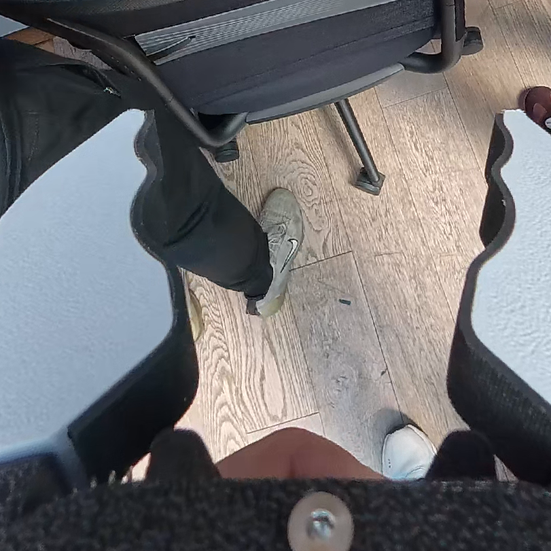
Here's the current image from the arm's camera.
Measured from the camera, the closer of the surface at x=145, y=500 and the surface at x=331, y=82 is the surface at x=145, y=500.
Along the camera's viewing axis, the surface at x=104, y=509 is 0.058 metres out.
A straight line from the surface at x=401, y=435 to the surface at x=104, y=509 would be 1.157 metres long.
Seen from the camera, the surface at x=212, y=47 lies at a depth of 0.723 metres.
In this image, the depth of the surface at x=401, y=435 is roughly 1.150 metres.
